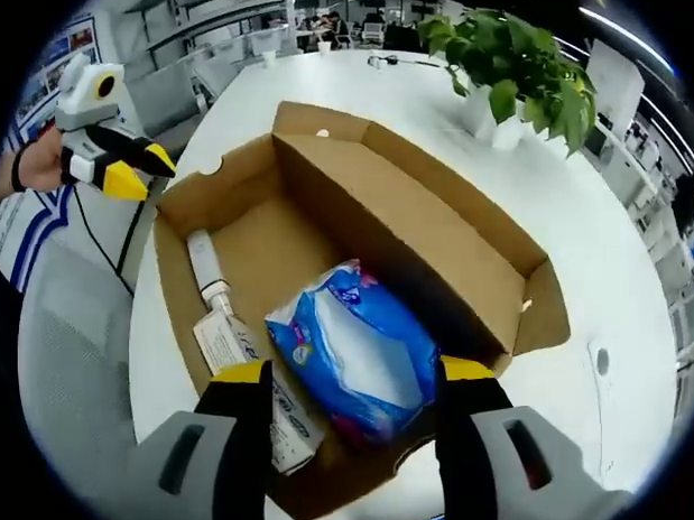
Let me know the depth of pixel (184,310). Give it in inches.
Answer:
~5.7 inches
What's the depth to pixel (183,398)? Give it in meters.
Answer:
~0.164 meters
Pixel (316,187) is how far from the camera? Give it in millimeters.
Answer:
~207 millimeters
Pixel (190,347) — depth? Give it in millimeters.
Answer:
~121 millimeters
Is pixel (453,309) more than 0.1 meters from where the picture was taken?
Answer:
yes
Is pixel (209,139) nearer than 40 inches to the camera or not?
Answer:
yes
